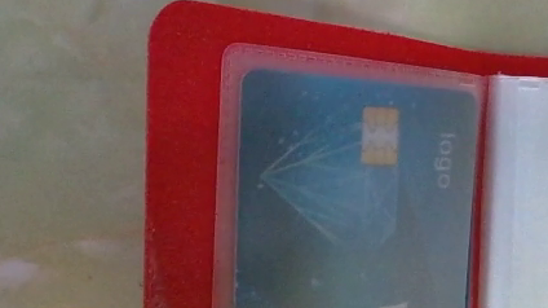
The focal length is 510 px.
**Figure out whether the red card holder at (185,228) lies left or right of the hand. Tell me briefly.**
The lateral correction needed for the red card holder at (185,228) is to the left.

